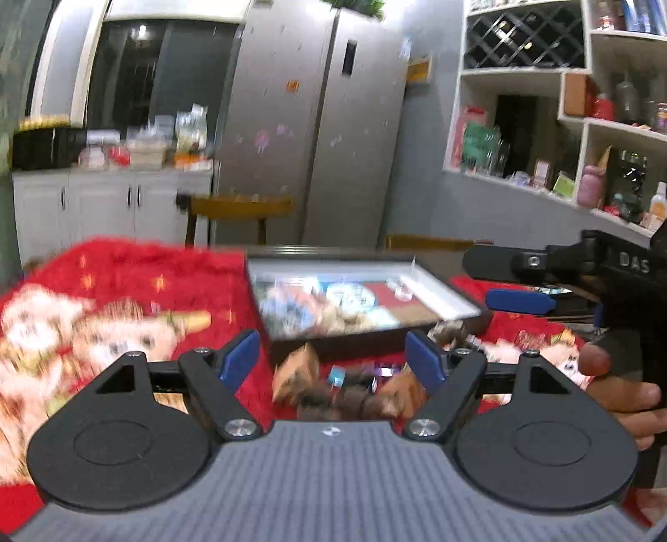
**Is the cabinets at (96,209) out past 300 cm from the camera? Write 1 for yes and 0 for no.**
0

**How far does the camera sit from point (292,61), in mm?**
1276 mm

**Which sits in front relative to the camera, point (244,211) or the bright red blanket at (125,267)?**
the bright red blanket at (125,267)

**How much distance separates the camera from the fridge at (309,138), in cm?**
147.2 cm

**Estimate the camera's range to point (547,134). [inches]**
43.9 in

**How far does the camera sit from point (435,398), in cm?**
7.1 cm

